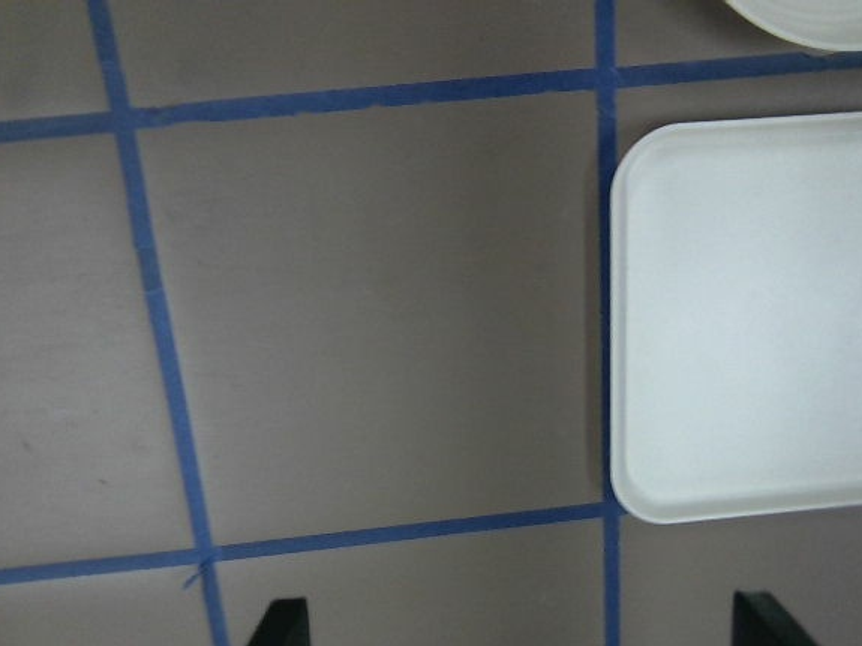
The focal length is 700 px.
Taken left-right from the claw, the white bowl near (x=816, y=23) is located 16.0 centimeters right.
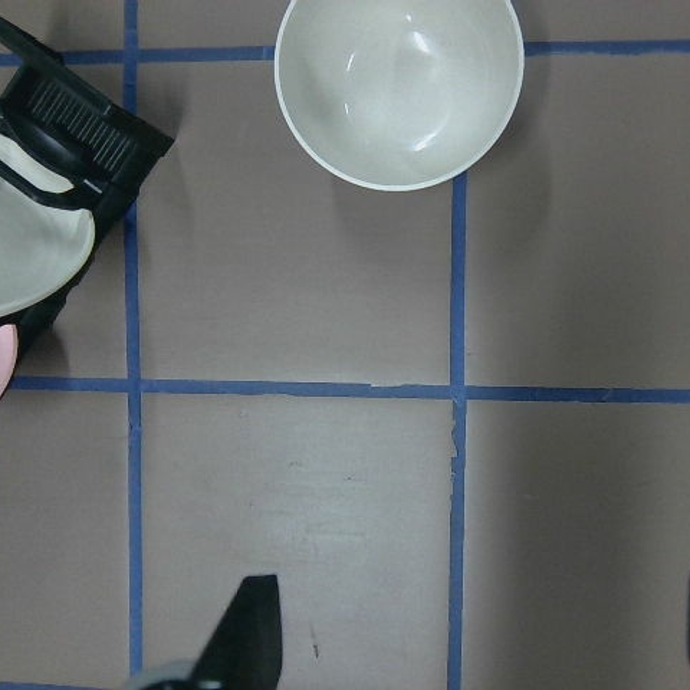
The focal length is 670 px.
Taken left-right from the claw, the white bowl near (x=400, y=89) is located 3.4 centimeters left.
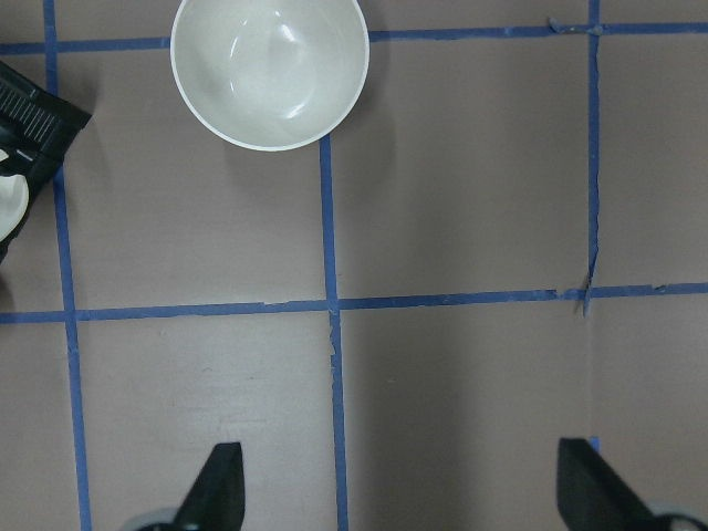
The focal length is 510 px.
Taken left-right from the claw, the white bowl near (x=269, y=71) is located 9.1 centimeters left.
